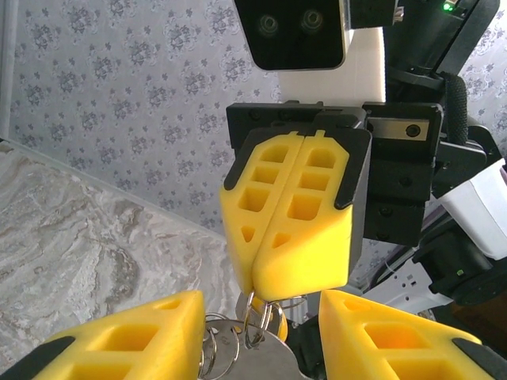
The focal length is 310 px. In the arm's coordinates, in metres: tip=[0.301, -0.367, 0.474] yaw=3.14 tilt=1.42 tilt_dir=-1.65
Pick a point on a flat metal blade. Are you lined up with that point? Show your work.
Flat metal blade: pixel (261, 360)
Spot straight below the gripper: (228, 345)
Offset right in the image ≈ 0.015 m
Offset up in the image ≈ 0.000 m
Image right, in the arm's axes = (cos(yaw), sin(yaw)) = (cos(3.14), sin(3.14)) = (-1.000, 0.002)
Image up, in the arm's axes = (-sin(yaw), cos(yaw)) = (-0.002, -1.000)
Move = offset right * image right + offset up * image up = 0.015 * (-1.000, 0.002) + 0.000 * (-0.002, -1.000) = (-0.015, 0.000) m
Goal = tip + move = (0.301, -0.367) + (-0.015, 0.000) = (0.286, -0.367) m
Distance to move = sqrt((-0.015)^2 + 0.000^2) = 0.015 m
Lined up (within 0.02 m)? 0.015 < 0.02, so yes
